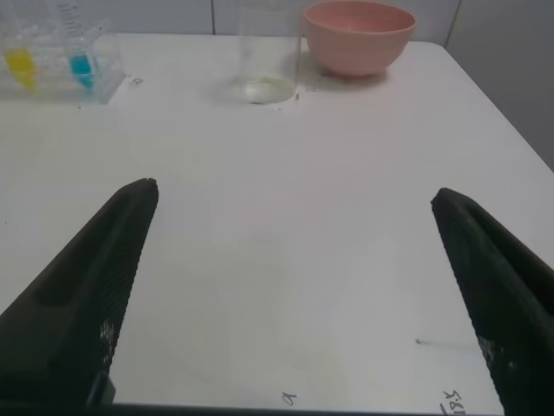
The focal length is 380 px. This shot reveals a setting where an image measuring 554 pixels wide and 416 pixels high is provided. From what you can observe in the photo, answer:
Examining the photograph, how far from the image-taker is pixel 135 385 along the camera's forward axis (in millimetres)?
208

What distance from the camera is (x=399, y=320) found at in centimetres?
24.5

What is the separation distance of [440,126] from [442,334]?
0.275 meters

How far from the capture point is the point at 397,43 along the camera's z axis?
467mm

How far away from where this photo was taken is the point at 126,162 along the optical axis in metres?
0.365

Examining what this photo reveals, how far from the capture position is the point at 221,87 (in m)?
0.495

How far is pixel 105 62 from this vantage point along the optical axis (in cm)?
47.5

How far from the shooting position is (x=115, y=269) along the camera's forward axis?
9.0 cm

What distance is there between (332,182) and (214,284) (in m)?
0.154

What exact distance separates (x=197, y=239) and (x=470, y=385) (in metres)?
0.203

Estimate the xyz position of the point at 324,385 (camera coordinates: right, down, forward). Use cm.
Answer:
(2.7, 10.1, 21.2)

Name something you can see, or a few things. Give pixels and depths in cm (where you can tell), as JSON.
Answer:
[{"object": "beaker", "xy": [268, 52]}, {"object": "blue tube", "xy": [81, 64], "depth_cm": 42.6}]

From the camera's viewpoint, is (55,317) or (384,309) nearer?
(55,317)

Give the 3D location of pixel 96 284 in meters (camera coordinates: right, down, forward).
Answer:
(-0.039, 0.017, 0.079)

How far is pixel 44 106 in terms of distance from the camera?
444mm

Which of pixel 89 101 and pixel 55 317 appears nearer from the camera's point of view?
pixel 55 317

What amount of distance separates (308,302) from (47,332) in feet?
0.659
